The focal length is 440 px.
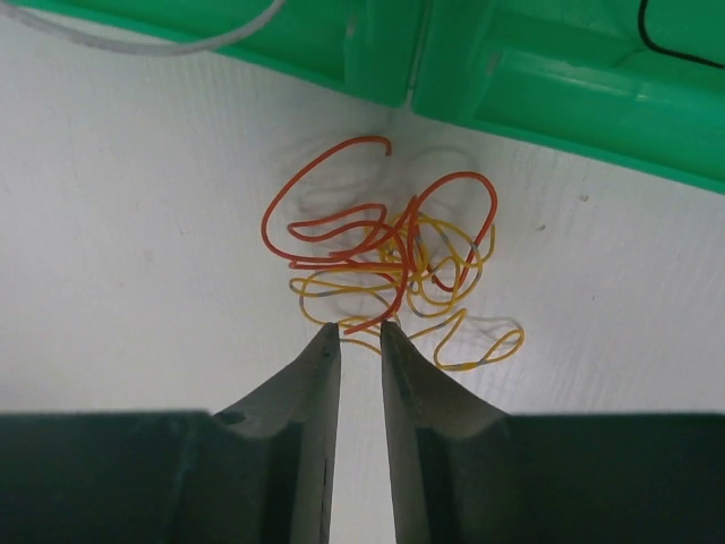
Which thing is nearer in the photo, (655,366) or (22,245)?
(655,366)

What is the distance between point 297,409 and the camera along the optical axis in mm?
78

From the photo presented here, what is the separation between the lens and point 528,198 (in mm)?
151

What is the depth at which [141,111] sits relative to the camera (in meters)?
0.159

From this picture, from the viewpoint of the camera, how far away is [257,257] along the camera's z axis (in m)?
0.184

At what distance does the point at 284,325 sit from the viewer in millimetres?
201

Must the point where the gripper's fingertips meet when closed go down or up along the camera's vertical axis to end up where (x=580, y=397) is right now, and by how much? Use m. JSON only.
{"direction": "down", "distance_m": 0.034}

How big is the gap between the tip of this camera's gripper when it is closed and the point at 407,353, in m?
0.040

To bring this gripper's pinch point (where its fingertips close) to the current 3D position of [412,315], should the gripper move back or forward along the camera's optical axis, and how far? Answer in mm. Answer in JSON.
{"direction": "forward", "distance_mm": 36}

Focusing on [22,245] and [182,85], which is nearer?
[182,85]

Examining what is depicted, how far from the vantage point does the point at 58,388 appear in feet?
0.850

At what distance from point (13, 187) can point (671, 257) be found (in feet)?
0.860

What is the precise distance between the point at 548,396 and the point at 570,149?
0.126 metres

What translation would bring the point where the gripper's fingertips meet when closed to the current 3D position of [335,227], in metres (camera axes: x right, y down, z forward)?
(-0.009, -0.037, 0.020)

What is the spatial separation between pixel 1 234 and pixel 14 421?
22.2cm

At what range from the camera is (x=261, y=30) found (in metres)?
0.103

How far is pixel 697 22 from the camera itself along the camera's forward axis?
11.3cm

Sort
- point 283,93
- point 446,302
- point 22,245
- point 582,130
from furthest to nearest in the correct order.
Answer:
point 22,245 → point 446,302 → point 283,93 → point 582,130

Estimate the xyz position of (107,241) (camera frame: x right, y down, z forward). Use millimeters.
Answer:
(-114, -16, 194)

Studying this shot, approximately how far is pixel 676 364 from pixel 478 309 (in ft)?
0.268

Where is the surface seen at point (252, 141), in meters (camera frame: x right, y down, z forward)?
(-0.040, -0.049, 0.158)

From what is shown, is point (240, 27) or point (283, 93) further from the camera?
point (283, 93)

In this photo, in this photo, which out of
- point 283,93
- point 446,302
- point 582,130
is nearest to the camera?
point 582,130

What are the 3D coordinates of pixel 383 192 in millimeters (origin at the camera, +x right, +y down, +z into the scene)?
(7, -31, 159)

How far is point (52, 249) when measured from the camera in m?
0.203

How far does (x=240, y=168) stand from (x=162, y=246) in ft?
0.182

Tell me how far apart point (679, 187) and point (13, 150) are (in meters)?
0.248
